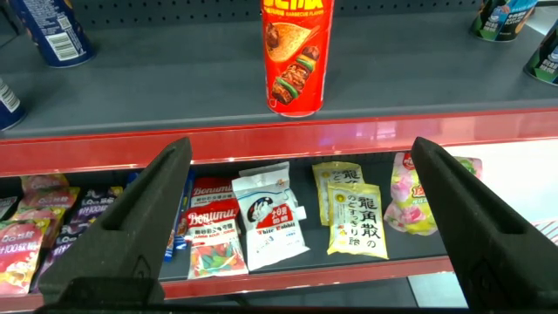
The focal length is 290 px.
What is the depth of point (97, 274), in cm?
7.2
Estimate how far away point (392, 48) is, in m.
0.440
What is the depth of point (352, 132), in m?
0.323
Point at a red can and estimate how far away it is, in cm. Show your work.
Pixel: (296, 57)
Edge pixels: (265, 58), (327, 58)
Size in the image = 327 - 265 = 62 px
Actual size ≈ 5.9 cm
Depth = focal length * actual size / size in the image = 290 * 5.9 / 62 = 27.6 cm
